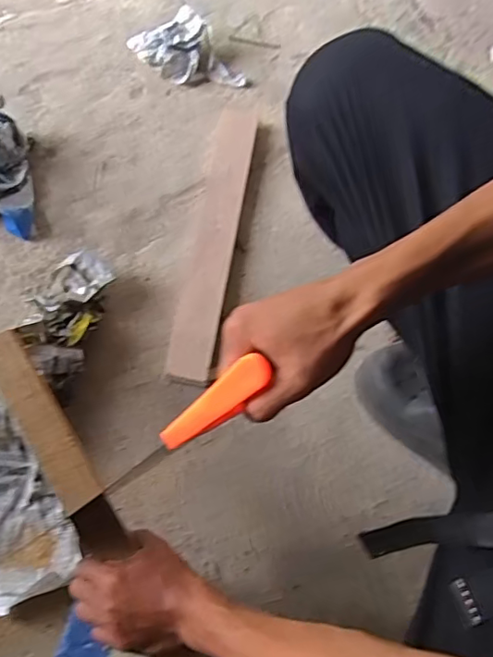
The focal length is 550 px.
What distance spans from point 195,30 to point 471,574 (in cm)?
90.3

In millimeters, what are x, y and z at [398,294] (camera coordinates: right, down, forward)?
(90, -14, 368)

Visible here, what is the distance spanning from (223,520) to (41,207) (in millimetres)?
531

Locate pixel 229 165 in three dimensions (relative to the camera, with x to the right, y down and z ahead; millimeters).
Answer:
(-38, -234, 906)

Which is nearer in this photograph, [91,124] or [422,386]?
[422,386]

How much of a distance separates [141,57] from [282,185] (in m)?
0.326

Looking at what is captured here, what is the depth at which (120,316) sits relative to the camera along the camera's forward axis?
0.752 m

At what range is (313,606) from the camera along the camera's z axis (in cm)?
58.9

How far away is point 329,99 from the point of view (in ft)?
1.837

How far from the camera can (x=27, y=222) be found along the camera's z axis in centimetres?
79.0

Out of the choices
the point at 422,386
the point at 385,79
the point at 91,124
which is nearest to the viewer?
the point at 385,79

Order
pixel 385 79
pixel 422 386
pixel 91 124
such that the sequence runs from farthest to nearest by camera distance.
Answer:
pixel 91 124 > pixel 422 386 > pixel 385 79

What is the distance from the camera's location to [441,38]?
1109mm

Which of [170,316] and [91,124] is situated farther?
[91,124]

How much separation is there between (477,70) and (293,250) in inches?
20.11

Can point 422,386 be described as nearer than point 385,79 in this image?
No

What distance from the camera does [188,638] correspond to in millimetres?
419

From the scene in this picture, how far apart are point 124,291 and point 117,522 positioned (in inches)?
14.36

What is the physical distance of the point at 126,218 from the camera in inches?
32.95

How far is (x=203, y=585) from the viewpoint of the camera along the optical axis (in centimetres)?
43.1

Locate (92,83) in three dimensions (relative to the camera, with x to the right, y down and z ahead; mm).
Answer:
(-268, -387, 967)

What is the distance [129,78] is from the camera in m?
0.977

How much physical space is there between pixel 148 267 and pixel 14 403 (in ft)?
1.113
